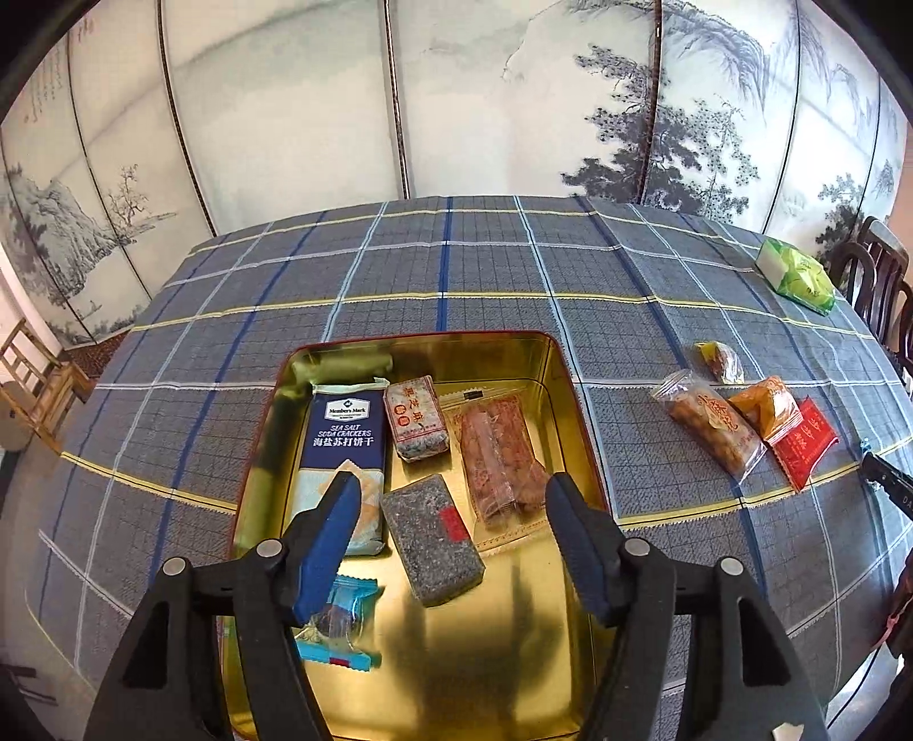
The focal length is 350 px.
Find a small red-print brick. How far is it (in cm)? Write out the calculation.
Position in the image: (415, 424)
Opposite edges: (390, 426), (441, 412)
Size in the image = √((441 − 390)² + (426 − 412)²) = 53 px
Physical size ≈ 3.2 cm
Distance = focal length × physical size / size in the image = 350 × 3.2 / 53 = 21.1 cm
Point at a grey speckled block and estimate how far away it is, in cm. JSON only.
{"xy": [430, 539], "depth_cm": 16.0}
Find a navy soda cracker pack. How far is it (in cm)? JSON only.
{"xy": [342, 438], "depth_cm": 20.9}
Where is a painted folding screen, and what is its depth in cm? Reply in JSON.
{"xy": [457, 96], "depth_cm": 47.9}
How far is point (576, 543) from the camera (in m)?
0.080
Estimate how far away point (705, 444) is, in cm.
20.6
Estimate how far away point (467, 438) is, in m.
0.205
